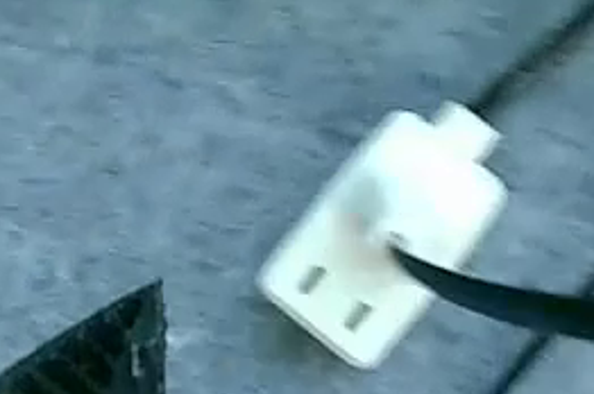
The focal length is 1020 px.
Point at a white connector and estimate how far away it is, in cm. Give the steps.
Position in the image: (416, 189)
Endpoints: (309, 330), (478, 117)
Span in pixels = √((478 - 309)² + (330 - 117)²) = 272 px
Physical span ≈ 5.7 cm
Depth = focal length · physical span / span in pixels = 1020 · 5.7 / 272 = 21.4 cm
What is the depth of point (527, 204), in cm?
22.3
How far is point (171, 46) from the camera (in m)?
0.236
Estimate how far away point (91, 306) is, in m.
0.242
